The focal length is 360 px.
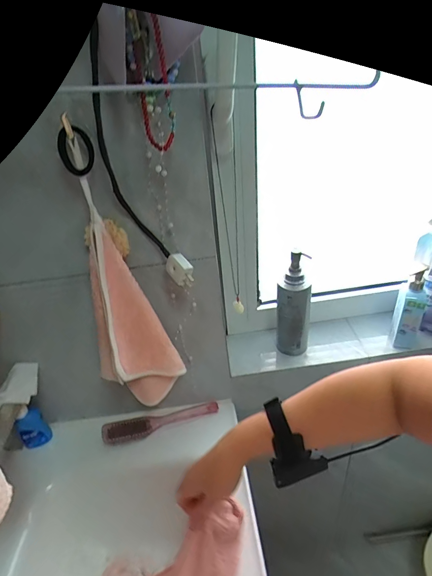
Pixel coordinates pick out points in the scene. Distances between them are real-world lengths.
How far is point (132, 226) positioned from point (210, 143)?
167mm

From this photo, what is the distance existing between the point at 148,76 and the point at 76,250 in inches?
11.50

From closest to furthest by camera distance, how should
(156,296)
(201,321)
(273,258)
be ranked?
(156,296), (201,321), (273,258)

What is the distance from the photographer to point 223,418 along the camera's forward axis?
2.524 ft

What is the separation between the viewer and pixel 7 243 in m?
0.57

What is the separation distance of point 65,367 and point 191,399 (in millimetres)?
269

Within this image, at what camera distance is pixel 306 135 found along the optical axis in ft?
1.31

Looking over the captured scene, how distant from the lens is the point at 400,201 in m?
0.65

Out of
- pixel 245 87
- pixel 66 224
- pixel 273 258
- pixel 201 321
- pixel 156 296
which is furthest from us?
pixel 273 258

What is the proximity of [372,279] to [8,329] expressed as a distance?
0.93 meters

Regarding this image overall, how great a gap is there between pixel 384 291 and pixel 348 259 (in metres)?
0.15

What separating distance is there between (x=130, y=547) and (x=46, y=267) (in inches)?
21.69

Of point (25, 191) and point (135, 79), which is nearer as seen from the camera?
point (135, 79)

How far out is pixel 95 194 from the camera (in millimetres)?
530

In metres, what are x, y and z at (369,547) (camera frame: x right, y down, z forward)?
(0.512, 0.865, 1.197)

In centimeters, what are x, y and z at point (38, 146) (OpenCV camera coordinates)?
(-24.7, -19.7, 50.0)

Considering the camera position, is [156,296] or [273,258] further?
[273,258]

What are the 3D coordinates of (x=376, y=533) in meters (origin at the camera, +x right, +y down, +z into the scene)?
(0.542, 0.828, 1.210)

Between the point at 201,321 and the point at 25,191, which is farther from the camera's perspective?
the point at 201,321

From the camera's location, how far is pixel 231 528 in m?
0.49

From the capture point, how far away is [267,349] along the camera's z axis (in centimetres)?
86.3

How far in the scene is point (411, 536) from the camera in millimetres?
1210

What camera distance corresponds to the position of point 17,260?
0.58 meters
